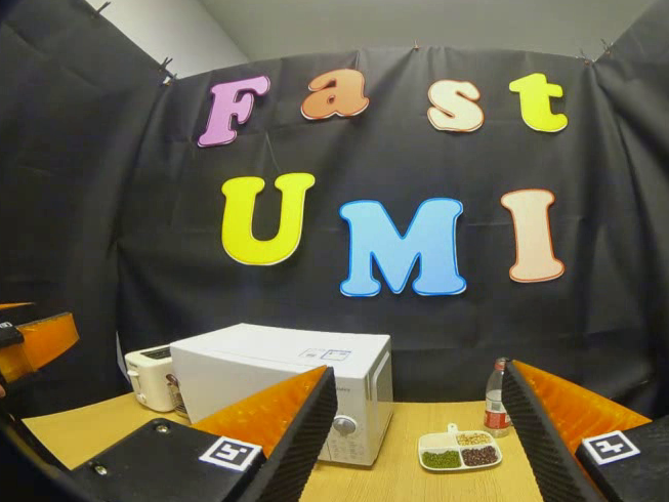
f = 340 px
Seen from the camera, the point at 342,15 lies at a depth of 1.928m.
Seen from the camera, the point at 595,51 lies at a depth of 0.756m.
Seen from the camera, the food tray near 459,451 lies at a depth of 0.492m.
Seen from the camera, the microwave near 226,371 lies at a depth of 0.552m.
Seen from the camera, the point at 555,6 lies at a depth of 1.287m.
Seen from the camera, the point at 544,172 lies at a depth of 0.790m.
